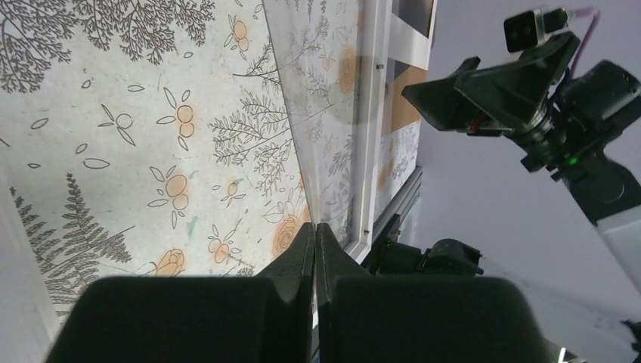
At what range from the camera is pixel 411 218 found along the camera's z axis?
78.4cm

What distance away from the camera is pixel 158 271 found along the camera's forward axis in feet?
0.550

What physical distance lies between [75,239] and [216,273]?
0.092m

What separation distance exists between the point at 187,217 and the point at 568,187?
0.419 meters

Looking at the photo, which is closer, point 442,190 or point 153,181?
point 153,181

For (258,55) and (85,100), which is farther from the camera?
(258,55)

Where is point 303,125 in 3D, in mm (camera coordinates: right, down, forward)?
(-15, -49, 265)

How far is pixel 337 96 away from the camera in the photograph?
0.310 m

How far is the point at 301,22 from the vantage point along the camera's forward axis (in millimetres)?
235

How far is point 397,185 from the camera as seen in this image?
60.1 cm

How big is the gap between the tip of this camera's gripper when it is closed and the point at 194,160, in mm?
78

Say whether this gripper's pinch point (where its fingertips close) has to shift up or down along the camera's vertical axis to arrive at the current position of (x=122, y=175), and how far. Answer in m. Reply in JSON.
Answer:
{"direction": "up", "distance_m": 0.023}

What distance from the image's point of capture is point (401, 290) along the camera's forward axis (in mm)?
33

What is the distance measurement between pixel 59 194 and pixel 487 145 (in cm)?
74.4

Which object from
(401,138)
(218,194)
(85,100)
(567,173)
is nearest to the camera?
(85,100)

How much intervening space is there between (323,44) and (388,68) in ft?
0.562

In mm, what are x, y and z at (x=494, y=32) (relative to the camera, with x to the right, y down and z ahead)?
(327, -290, 610)

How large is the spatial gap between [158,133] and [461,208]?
0.757 m

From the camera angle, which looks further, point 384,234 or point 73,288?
point 384,234

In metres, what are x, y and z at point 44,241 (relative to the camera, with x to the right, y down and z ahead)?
(-0.103, 0.021, 0.119)

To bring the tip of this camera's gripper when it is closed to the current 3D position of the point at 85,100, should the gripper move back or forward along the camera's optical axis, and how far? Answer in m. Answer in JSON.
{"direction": "back", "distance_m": 0.027}

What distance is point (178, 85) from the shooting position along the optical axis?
156 mm

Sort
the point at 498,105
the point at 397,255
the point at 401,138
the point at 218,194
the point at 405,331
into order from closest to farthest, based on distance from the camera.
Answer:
the point at 405,331 < the point at 218,194 < the point at 498,105 < the point at 397,255 < the point at 401,138

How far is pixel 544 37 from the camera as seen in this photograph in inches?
14.10

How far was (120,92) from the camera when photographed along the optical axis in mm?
133

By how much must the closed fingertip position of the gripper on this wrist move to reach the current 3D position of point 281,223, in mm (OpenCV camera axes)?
(-31, 13, 117)

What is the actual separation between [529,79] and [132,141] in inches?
13.05
